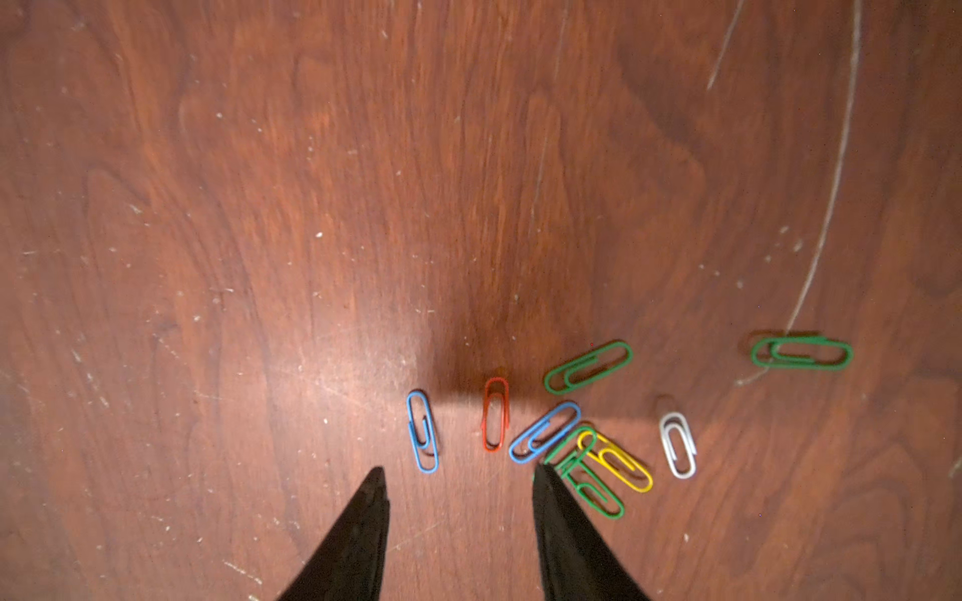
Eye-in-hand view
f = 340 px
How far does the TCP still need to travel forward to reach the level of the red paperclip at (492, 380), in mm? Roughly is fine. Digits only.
26

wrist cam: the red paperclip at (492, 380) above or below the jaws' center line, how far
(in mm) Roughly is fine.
up by 14

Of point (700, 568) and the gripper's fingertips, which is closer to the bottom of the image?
point (700, 568)

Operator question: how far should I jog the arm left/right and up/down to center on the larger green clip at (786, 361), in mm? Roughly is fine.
right by 97, up by 25

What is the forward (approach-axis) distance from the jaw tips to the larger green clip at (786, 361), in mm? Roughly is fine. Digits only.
21

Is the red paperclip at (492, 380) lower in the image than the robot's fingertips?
no

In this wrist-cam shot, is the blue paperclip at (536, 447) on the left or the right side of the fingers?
right

